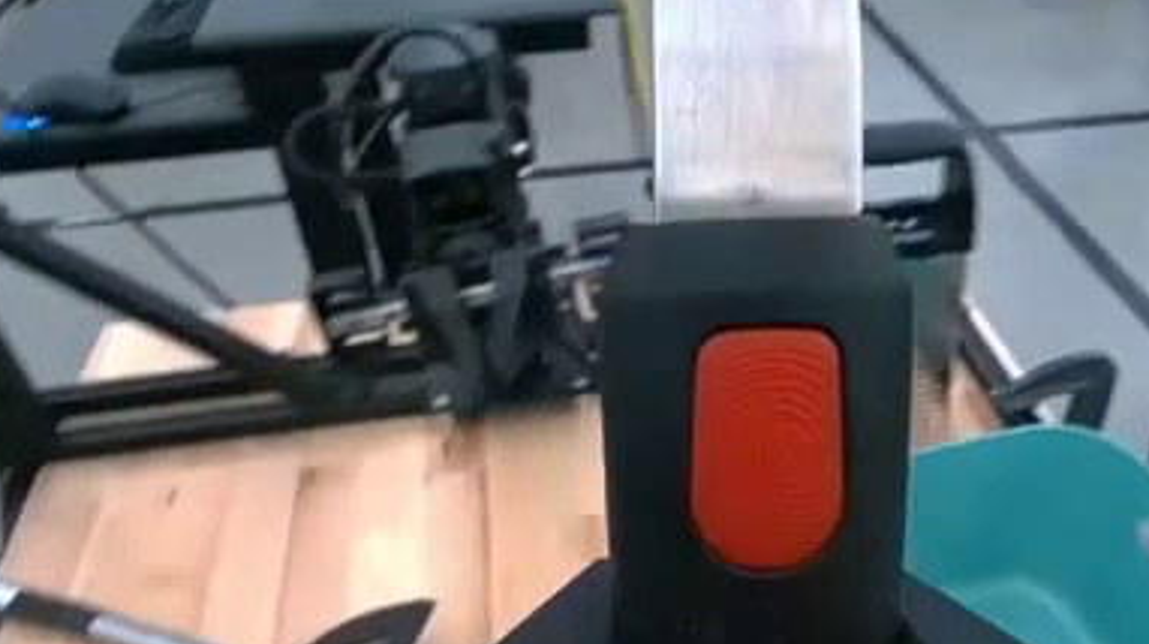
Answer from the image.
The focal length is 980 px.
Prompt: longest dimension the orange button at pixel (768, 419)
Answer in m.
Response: close to 0.020 m

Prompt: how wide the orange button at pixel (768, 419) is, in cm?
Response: 1.2 cm or so.

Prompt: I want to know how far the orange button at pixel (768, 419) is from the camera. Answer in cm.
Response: The orange button at pixel (768, 419) sits about 8.0 cm away.

